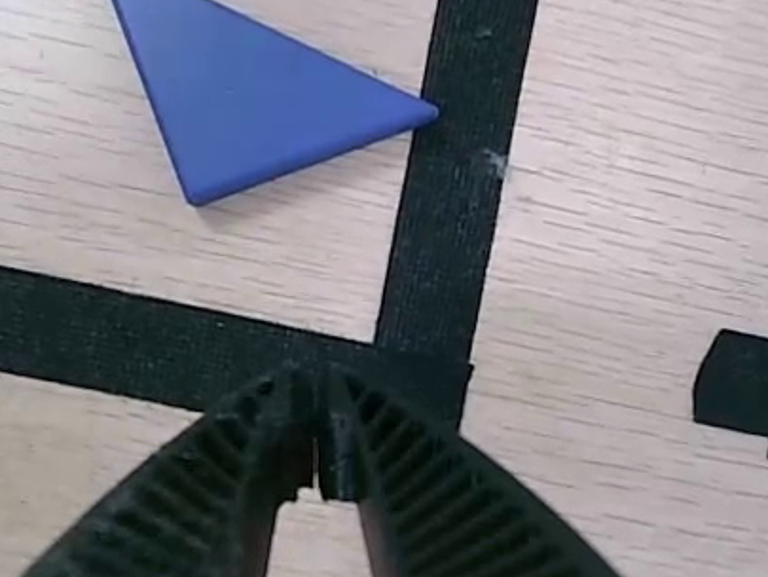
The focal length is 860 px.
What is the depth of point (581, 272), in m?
0.16
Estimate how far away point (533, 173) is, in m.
0.16
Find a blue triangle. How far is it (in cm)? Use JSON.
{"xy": [245, 92], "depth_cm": 15.1}
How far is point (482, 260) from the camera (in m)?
0.16
